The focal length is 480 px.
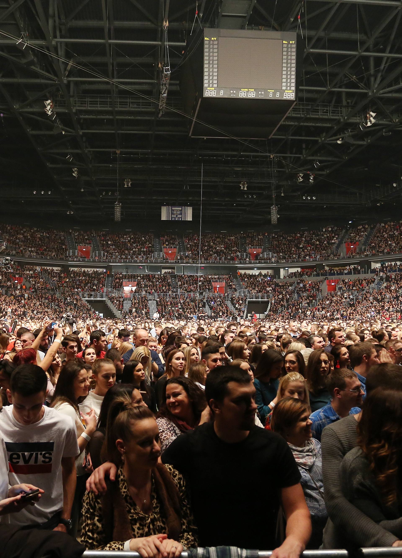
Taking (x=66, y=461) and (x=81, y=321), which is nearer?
(x=66, y=461)

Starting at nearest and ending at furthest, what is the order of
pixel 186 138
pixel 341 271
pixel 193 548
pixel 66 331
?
pixel 193 548
pixel 66 331
pixel 186 138
pixel 341 271

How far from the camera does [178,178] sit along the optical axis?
29.3m

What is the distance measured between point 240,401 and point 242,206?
3737 centimetres

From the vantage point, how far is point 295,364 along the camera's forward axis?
18.2ft

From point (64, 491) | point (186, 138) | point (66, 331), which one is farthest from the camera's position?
point (186, 138)

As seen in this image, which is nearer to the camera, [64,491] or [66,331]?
[64,491]

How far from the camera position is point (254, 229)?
46719 millimetres

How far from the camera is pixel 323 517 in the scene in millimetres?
2842

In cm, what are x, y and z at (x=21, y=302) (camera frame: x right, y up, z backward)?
(-1286, -166, -3469)

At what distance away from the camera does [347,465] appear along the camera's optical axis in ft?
6.80

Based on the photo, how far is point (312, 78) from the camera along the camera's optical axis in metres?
17.5

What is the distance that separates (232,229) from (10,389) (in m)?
44.7

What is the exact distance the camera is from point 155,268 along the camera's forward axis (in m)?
44.9

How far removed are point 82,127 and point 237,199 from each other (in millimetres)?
15342

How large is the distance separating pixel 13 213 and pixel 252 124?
34.8m

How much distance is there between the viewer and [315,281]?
4181 cm

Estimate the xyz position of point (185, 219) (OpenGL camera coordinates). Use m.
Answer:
(-1.04, 4.07, -33.03)

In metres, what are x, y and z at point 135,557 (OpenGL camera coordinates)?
(-0.25, -1.04, -1.81)

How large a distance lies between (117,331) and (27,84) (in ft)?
37.1

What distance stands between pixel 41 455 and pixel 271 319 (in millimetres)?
33642

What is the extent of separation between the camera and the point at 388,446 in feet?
6.46

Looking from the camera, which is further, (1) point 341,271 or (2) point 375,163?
(1) point 341,271
